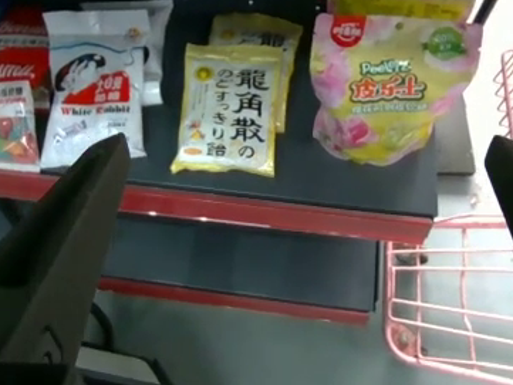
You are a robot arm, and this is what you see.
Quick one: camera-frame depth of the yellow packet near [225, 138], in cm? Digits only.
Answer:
59.2
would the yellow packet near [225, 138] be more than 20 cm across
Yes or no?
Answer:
no
